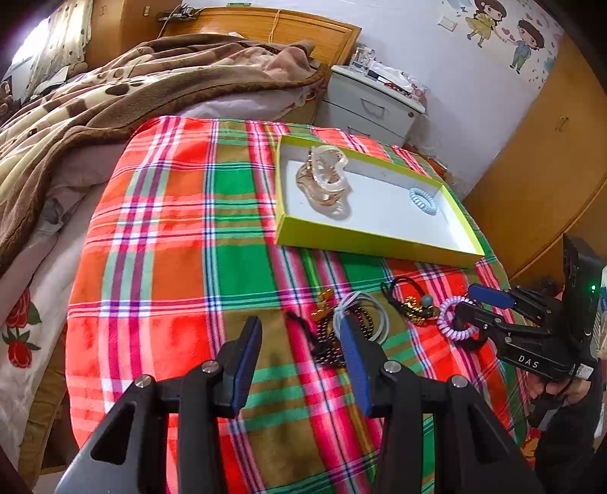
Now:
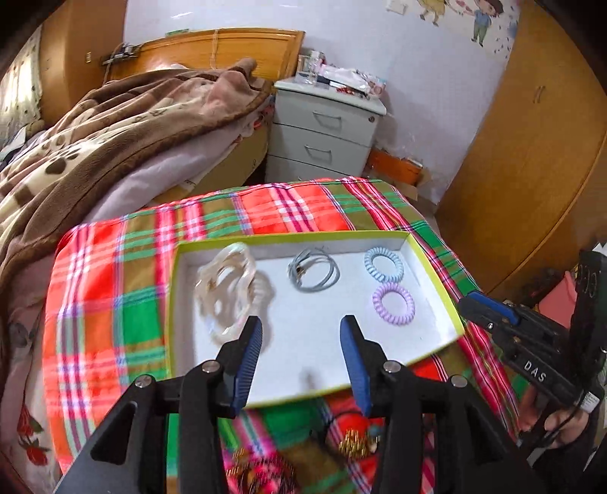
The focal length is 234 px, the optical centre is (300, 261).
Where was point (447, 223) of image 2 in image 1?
hidden
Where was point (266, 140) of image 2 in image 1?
[313, 114]
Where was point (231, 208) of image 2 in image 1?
[311, 134]
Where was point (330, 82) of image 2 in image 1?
[378, 77]
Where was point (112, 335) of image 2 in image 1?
[203, 184]
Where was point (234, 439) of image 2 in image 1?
[316, 280]
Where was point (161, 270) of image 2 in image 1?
[255, 155]
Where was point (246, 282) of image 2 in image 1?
[341, 165]
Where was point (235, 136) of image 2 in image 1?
[291, 102]
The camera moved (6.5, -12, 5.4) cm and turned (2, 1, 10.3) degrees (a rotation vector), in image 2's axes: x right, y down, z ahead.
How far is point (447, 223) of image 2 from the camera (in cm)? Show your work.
Match in image 1: hidden, so can't triangulate
Depth by eye ≈ 113.5 cm
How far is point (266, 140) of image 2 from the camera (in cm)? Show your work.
Match in image 1: (313, 114)
Lens distortion: too large to triangulate
Depth by eye ≈ 81.8 cm
